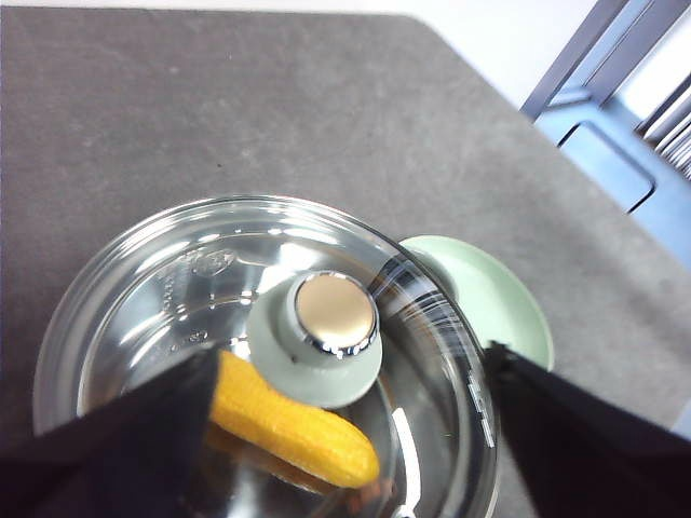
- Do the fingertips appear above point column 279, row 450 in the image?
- Yes
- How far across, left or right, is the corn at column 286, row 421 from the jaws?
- Left 3.9cm
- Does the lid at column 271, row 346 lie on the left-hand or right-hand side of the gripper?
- Left
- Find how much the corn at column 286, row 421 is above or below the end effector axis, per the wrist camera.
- Down 11.5cm
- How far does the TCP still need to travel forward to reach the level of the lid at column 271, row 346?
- 7.6cm
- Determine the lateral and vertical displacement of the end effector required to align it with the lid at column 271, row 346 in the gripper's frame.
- Left 3.7cm; down 4.1cm
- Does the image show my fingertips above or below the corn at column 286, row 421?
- Above
